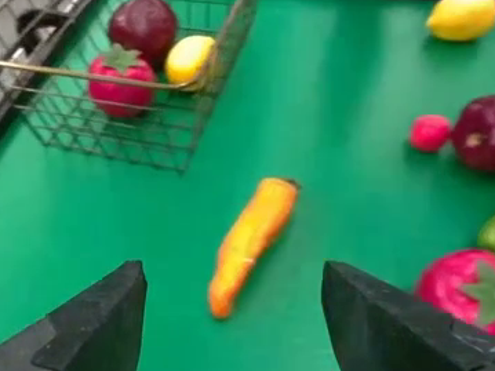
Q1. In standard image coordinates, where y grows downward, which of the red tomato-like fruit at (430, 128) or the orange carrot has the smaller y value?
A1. the red tomato-like fruit

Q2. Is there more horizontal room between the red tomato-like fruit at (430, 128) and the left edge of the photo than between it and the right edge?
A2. yes

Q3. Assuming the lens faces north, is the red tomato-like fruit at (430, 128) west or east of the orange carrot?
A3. east

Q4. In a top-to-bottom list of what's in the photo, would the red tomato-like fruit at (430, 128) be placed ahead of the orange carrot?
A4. yes

